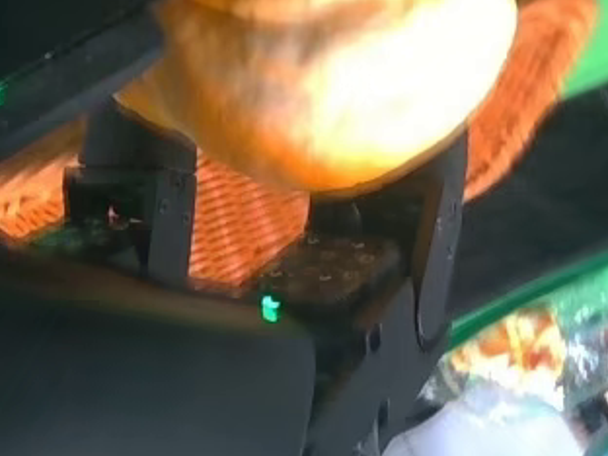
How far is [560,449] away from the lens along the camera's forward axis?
1.868 m

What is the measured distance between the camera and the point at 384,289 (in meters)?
0.109

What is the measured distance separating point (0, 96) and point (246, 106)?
0.040 meters

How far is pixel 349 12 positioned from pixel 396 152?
0.92 inches

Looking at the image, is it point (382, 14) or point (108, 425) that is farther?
point (382, 14)

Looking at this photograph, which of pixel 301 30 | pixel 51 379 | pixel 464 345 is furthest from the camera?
pixel 464 345

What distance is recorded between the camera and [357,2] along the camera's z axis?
0.098 m

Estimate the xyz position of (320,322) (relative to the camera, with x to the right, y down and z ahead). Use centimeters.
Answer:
(0.2, 1.2, 9.9)

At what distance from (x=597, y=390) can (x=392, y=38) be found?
0.898m

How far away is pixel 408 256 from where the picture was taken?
0.384ft

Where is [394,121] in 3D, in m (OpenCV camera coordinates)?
(0.013, -0.015, 0.108)

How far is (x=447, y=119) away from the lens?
0.113 meters

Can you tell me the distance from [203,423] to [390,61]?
57mm

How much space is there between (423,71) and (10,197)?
19.1 centimetres

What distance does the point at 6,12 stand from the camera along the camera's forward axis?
0.225 ft

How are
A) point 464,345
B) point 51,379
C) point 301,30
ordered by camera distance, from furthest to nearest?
point 464,345, point 301,30, point 51,379

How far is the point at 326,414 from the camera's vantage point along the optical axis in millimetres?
91

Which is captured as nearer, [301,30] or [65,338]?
[65,338]

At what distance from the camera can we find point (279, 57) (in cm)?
9.9

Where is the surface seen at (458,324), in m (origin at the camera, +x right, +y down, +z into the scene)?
(0.176, 0.108, 0.870)

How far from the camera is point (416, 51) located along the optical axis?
104 mm

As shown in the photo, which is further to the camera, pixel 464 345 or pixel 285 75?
pixel 464 345
